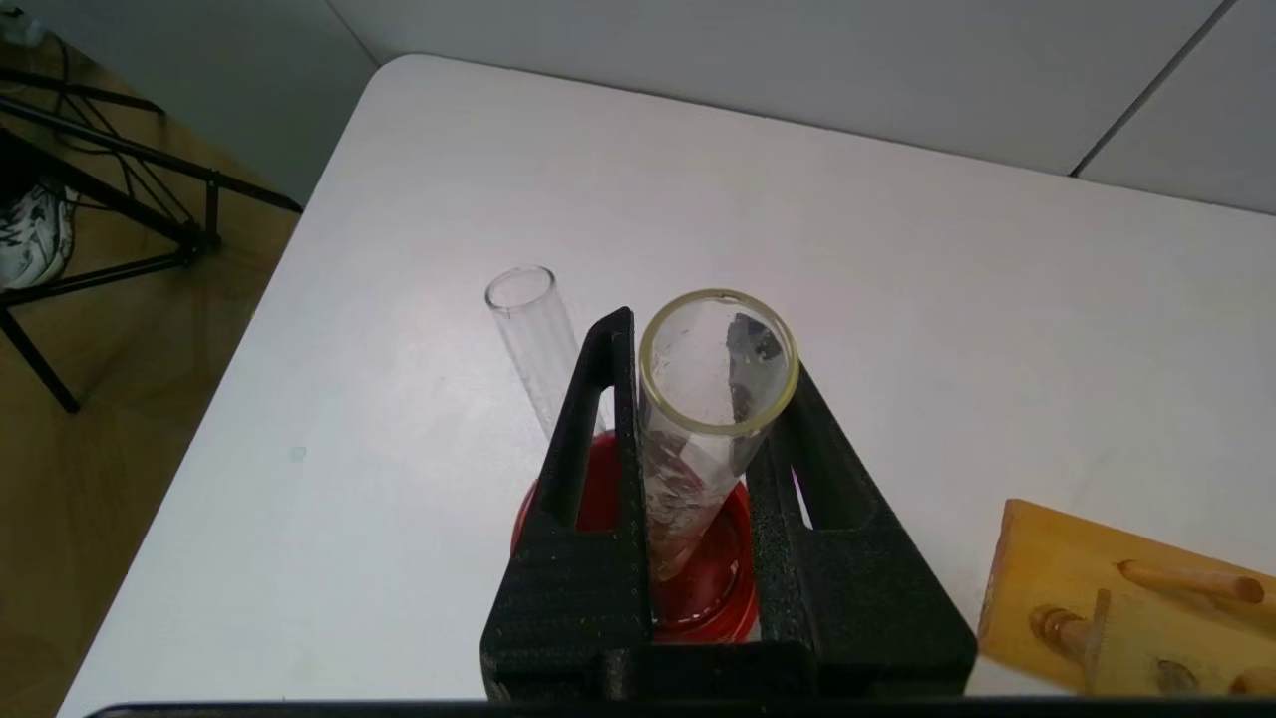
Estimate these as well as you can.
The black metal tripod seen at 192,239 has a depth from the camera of 1.317 m.
